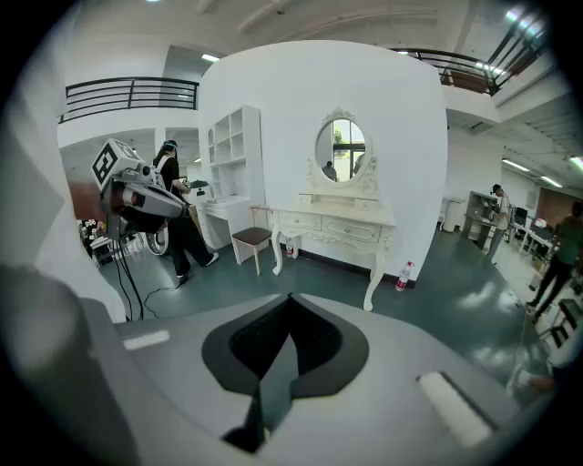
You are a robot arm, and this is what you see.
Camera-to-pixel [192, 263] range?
167.4 centimeters.

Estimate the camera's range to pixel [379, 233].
75.6 centimeters.

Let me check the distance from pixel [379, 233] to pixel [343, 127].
99.9 centimeters.

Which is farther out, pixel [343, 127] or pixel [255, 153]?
Pixel [255, 153].

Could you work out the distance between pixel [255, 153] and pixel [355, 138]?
115.1 centimeters.

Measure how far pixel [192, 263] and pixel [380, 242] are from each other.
218.4 centimeters.

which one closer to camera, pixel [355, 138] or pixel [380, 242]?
Pixel [380, 242].

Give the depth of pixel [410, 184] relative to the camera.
93.3 centimeters.

